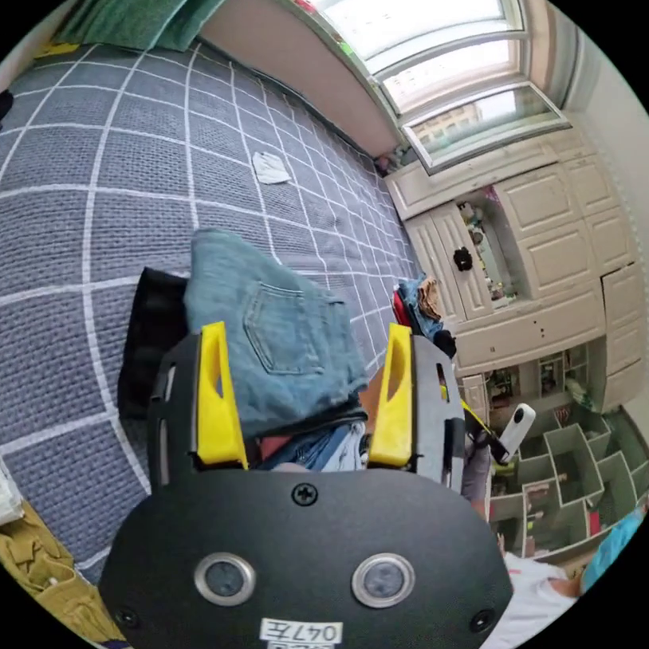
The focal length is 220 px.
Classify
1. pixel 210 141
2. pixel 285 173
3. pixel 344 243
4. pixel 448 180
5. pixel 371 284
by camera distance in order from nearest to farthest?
pixel 210 141, pixel 285 173, pixel 344 243, pixel 371 284, pixel 448 180

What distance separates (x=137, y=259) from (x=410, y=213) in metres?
2.786

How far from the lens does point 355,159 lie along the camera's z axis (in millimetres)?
1981

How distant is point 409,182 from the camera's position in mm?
2343

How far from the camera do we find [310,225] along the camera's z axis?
898 mm

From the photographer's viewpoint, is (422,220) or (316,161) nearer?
(316,161)

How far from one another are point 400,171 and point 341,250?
7.220 feet

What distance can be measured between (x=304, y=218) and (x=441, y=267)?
2.155 meters

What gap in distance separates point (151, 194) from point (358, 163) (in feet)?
7.463

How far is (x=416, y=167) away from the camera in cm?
223.5

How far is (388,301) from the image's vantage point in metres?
1.538

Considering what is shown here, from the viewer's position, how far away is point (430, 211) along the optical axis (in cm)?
232.4

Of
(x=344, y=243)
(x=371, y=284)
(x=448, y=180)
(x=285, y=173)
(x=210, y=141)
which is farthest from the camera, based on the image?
(x=448, y=180)

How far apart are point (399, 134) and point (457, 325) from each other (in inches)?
93.99

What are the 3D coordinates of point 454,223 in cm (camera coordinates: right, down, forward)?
(152.3, -115.1, 222.4)

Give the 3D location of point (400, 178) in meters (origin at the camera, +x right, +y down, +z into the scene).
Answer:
(0.989, -1.822, 2.395)

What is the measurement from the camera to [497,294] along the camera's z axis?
88.69 inches

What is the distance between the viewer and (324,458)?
0.488 metres

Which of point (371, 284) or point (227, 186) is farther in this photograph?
point (371, 284)

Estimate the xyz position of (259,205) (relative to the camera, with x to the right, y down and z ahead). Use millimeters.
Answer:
(-214, -402, 672)

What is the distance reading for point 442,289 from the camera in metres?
2.459

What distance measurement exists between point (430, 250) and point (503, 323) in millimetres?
1223
